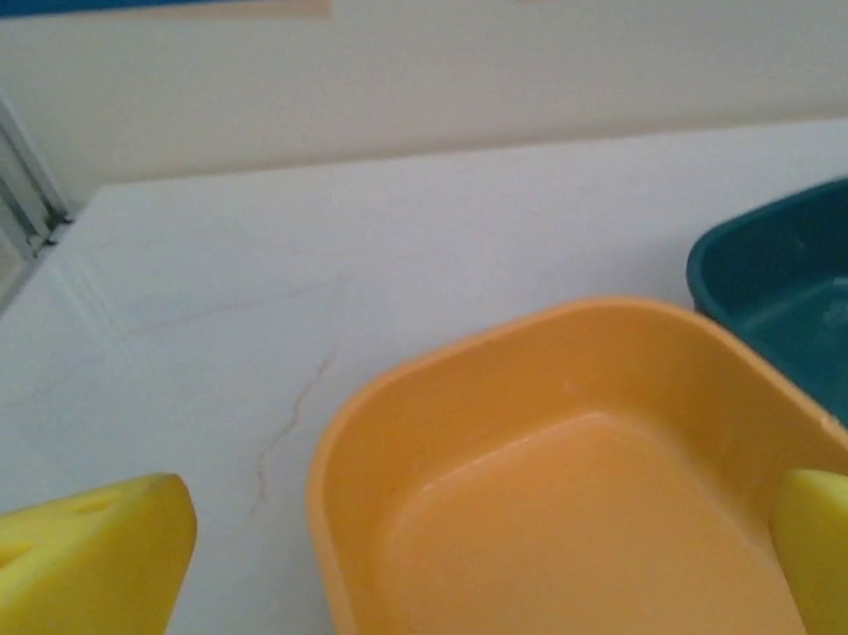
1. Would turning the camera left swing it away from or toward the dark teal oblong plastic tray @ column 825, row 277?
Away from.
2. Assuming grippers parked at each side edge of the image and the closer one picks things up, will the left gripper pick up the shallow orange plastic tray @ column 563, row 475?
No.
